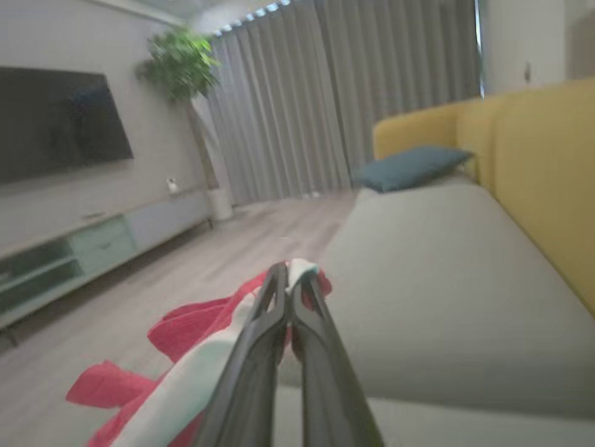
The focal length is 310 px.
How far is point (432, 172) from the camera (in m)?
1.437
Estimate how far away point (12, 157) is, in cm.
189.9
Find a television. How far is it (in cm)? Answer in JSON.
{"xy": [23, 121], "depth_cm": 196.5}
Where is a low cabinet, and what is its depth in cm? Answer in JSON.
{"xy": [75, 260], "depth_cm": 197.5}
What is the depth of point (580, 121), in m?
0.564
